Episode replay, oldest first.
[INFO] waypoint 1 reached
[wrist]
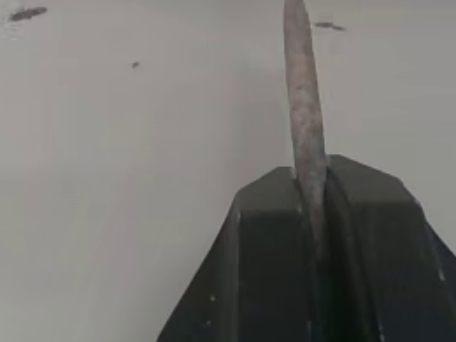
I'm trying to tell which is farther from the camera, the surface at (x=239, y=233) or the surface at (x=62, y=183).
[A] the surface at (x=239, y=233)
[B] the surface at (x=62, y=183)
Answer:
[B]
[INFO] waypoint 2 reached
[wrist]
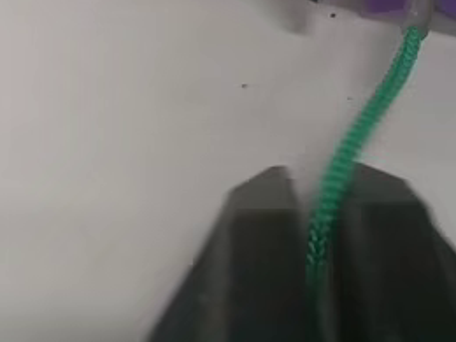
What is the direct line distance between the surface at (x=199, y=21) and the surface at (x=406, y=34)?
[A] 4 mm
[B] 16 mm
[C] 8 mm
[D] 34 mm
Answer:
[D]
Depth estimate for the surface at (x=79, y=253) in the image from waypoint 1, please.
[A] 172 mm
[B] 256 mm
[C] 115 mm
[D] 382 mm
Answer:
[C]
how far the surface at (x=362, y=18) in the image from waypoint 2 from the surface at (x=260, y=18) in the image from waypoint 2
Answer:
17 mm
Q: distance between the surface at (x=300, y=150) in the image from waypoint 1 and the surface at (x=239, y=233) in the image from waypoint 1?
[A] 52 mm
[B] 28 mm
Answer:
[B]
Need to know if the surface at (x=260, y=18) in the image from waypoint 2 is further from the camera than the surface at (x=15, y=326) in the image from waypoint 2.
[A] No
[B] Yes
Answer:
[B]
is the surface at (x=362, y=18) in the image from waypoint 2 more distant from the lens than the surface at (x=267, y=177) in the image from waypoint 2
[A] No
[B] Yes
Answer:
[B]
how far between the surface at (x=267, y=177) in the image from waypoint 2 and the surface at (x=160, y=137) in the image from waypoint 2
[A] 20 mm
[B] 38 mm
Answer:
[A]
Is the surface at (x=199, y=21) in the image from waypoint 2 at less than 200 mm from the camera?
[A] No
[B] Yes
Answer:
[B]
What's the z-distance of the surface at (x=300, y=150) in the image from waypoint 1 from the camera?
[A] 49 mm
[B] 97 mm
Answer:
[B]
